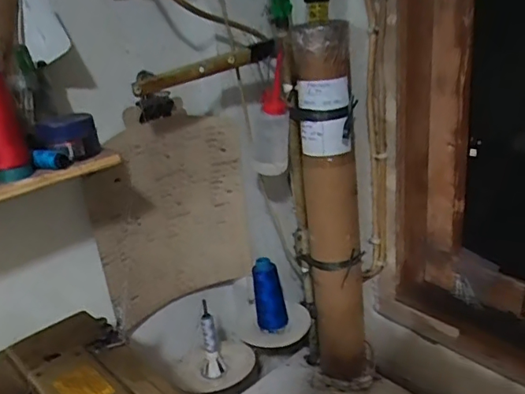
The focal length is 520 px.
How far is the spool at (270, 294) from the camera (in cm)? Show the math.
Endpoints: (265, 257), (273, 332)
Real size ≈ 12.4 cm
Size in the image = √((273 - 265)² + (332 - 257)²) = 75 px
Distance = focal length · real size / size in the image = 520 · 12.4 / 75 = 86.0 cm
